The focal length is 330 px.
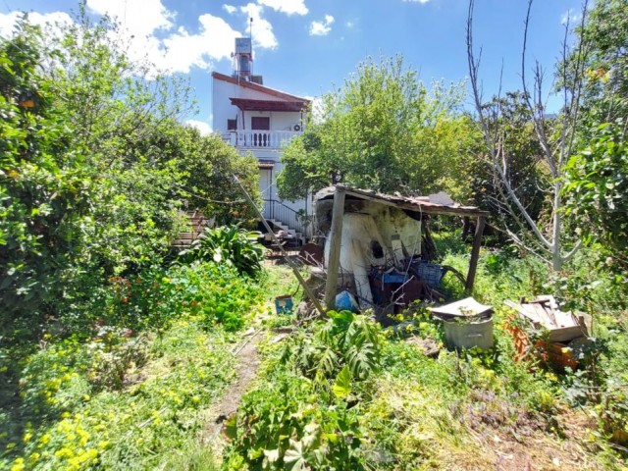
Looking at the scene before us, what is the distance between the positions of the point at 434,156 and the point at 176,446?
11.0 meters

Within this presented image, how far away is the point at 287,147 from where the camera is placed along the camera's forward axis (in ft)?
48.0

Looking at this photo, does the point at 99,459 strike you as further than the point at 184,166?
No

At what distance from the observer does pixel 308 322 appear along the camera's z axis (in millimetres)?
5578

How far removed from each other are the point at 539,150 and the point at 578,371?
998cm

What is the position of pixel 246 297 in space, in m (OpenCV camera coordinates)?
(-1.49, 1.38, 7.20)

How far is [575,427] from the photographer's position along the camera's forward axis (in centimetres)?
309

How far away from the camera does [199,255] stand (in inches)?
333

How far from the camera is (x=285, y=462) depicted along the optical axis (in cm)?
210

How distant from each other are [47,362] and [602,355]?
6193mm

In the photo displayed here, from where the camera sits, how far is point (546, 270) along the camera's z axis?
719cm

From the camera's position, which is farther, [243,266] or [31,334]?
[243,266]

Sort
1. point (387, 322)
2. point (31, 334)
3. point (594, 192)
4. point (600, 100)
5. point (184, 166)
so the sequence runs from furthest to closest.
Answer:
point (184, 166), point (600, 100), point (387, 322), point (31, 334), point (594, 192)

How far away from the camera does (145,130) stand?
7387 millimetres

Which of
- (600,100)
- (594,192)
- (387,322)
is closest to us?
(594,192)

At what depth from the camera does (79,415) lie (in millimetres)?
2943

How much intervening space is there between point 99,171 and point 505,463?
6283 mm

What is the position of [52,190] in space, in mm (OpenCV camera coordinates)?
(-2600, -444, 3236)

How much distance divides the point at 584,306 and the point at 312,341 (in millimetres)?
3687

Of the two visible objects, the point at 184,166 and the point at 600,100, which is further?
the point at 184,166

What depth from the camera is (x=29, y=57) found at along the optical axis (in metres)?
3.32

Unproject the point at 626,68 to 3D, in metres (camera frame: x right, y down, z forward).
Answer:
(5.44, -2.91, 5.67)

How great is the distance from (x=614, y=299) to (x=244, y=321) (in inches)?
242
